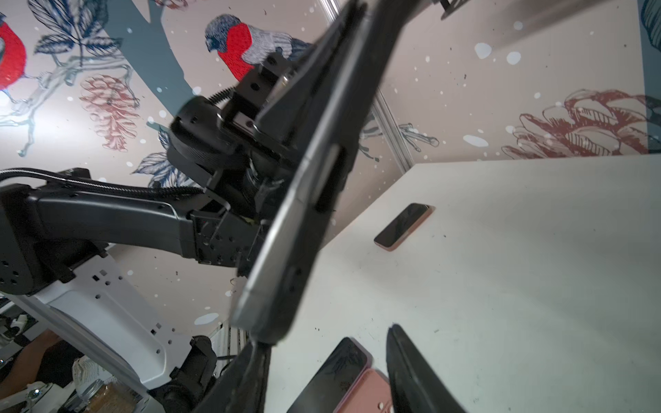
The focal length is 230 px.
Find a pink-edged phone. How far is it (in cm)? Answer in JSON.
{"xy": [402, 225], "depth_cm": 56.3}
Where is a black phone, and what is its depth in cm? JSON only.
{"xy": [320, 398], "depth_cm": 34.9}
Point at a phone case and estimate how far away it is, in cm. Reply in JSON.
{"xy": [368, 398], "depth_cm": 31.3}
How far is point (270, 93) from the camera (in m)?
0.169
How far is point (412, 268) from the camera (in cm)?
45.3
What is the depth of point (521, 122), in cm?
50.1
